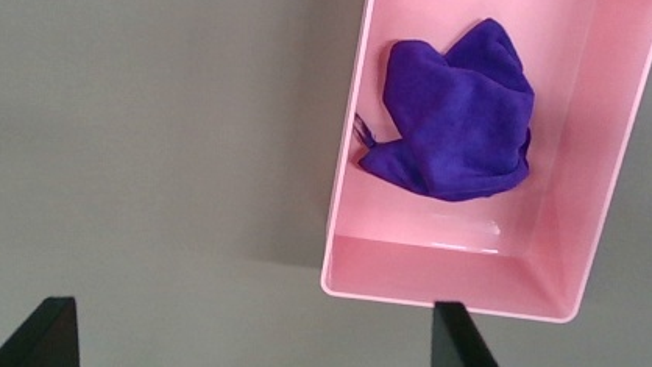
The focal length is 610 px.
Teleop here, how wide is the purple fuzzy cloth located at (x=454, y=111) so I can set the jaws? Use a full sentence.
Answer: The span of the purple fuzzy cloth located at (x=454, y=111) from edge to edge is 138 millimetres.
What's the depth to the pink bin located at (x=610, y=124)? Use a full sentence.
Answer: The z-distance from the camera to the pink bin located at (x=610, y=124) is 542 millimetres.
